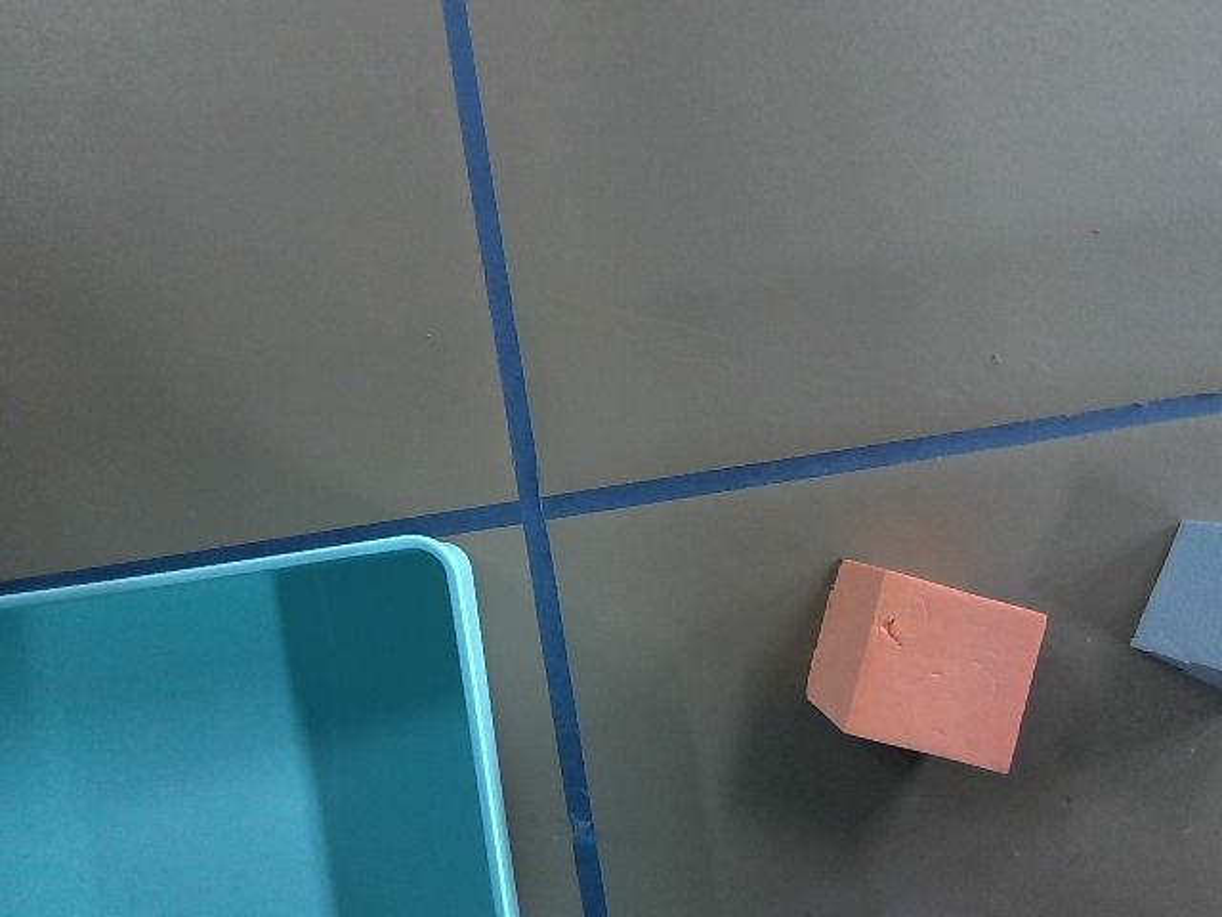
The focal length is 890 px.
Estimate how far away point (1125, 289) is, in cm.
38.6
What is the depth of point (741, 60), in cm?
38.0
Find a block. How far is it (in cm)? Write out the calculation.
Location: (923, 667)
Edges: (817, 638), (1028, 693)
Apparent size = √((1028 - 817)² + (693 - 638)²) = 218 px
True size ≈ 8.1 cm
Distance from the camera = focal length × true size / apparent size = 890 × 8.1 / 218 = 33.1 cm
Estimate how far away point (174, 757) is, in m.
0.361
